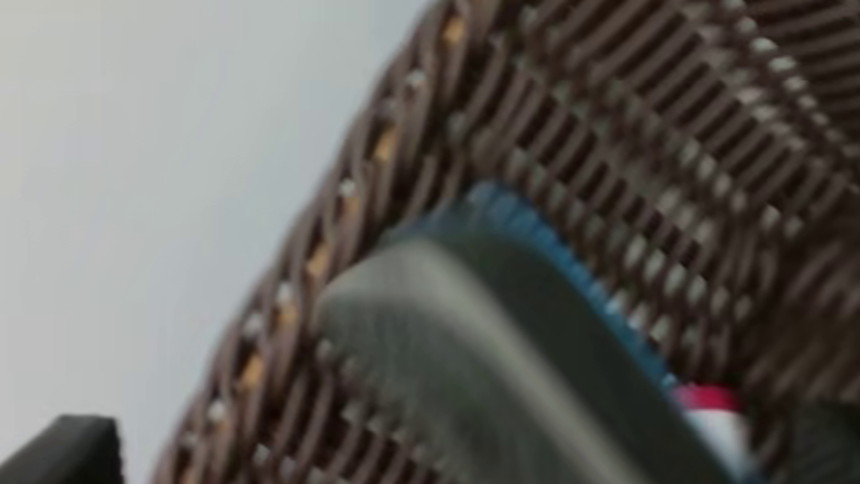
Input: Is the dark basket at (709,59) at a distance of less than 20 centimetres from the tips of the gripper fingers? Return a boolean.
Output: true
